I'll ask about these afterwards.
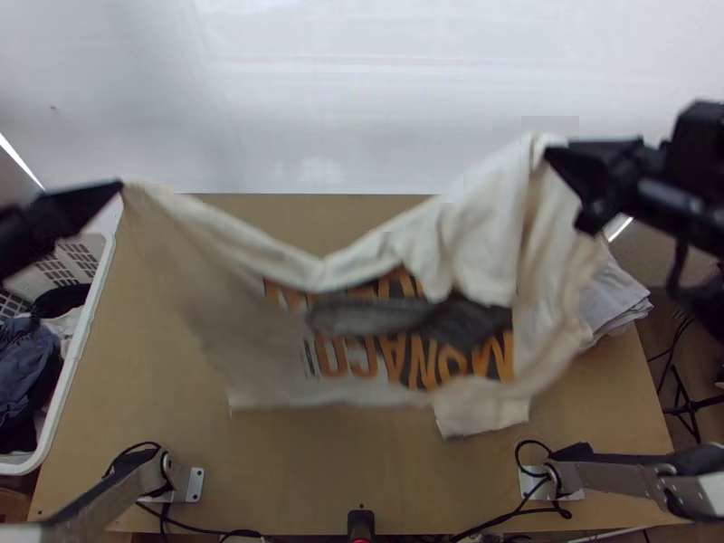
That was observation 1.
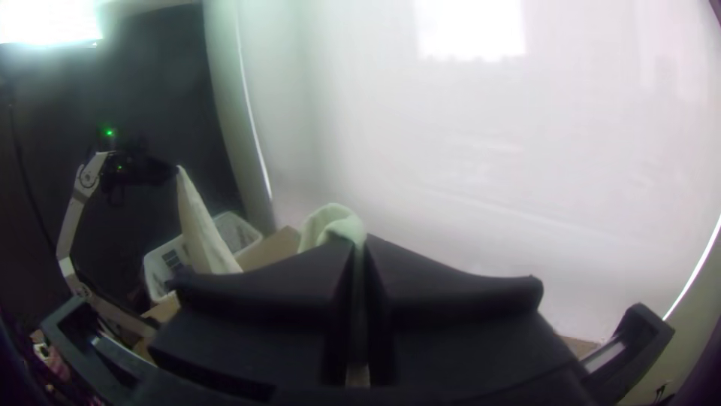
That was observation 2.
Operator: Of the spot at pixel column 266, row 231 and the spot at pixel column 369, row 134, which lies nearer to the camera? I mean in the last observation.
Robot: The spot at pixel column 369, row 134
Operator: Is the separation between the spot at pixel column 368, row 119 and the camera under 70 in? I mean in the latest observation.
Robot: Yes
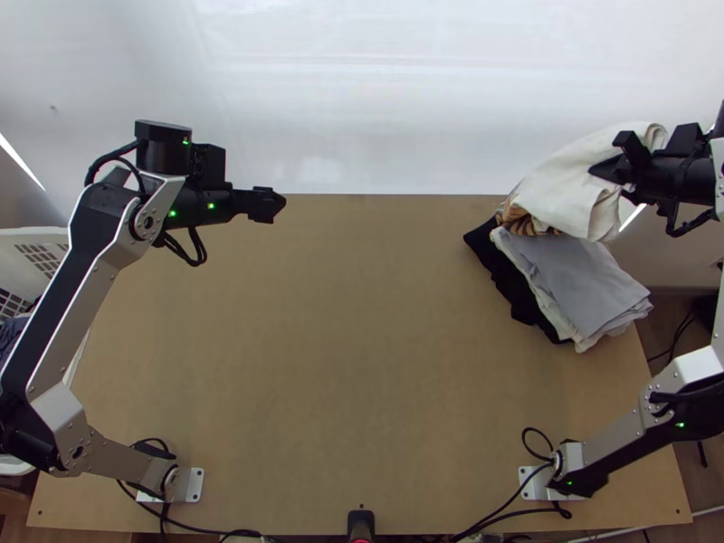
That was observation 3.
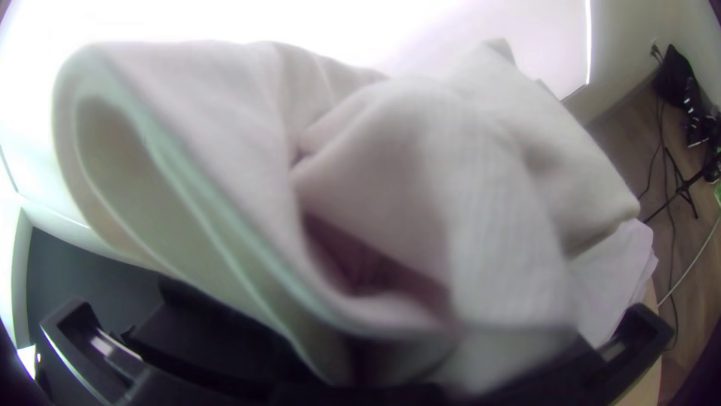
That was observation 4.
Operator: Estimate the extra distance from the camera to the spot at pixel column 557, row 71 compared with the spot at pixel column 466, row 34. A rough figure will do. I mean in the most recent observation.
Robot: 4 in
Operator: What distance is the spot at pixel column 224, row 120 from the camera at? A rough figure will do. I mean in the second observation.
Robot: 59 in
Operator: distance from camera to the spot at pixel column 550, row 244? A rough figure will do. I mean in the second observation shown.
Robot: 20 in
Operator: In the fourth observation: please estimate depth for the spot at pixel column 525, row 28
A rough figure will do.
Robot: 16 in
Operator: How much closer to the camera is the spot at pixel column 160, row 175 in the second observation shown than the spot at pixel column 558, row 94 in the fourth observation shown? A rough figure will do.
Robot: 9 in
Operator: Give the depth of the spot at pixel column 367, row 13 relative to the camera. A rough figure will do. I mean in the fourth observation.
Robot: 15 in
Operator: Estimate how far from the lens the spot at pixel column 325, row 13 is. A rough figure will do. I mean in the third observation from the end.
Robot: 27 in
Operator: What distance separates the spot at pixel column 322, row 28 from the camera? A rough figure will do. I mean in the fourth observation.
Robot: 15 in
